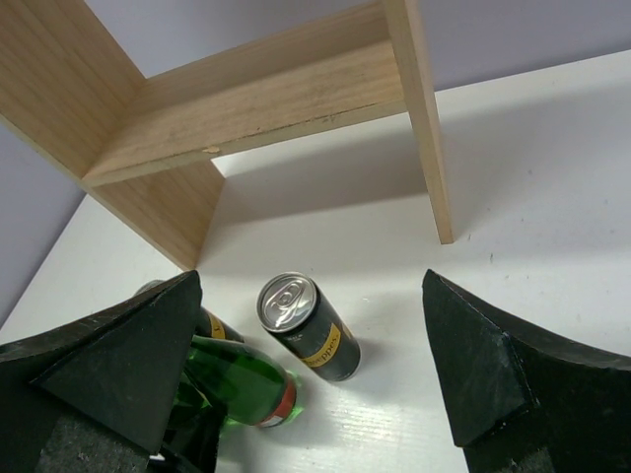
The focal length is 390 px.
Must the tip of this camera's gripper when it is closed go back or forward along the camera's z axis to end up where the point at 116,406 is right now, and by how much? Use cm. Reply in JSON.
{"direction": "back", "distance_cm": 5.8}

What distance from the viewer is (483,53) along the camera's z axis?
57.9 cm

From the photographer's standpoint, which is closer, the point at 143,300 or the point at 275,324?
the point at 143,300

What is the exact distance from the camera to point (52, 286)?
0.716 m

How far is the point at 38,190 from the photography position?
31.29 inches

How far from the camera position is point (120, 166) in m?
0.422

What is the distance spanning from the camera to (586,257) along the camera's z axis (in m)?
0.394

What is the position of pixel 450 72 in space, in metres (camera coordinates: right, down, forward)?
(0.201, -0.258, 0.612)

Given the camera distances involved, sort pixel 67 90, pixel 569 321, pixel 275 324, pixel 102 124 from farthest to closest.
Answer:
pixel 102 124, pixel 67 90, pixel 569 321, pixel 275 324

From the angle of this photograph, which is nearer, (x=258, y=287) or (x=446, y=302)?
(x=446, y=302)

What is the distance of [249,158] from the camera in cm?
71.7

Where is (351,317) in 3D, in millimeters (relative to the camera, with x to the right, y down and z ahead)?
(32, 97, 454)

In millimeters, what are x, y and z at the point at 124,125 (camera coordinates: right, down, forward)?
(-249, -136, 482)

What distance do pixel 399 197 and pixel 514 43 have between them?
28.9 centimetres

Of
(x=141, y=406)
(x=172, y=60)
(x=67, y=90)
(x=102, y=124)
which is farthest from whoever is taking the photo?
(x=172, y=60)

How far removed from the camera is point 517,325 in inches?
3.62

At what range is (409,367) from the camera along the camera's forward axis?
0.397 meters

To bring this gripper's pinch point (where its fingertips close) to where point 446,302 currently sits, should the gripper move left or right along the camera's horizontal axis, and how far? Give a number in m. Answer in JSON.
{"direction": "right", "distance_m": 0.043}

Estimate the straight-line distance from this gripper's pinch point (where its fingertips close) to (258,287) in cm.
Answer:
39.5

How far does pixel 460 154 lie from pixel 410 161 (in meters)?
0.070

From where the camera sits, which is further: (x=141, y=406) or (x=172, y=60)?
(x=172, y=60)

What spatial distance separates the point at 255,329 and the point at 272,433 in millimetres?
127

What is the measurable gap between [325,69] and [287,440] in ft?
1.242

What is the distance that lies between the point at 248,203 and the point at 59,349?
57.7cm

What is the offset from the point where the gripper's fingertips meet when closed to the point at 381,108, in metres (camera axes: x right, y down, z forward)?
(0.053, -0.122, 0.171)

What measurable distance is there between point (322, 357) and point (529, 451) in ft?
0.962

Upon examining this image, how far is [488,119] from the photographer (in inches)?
21.89
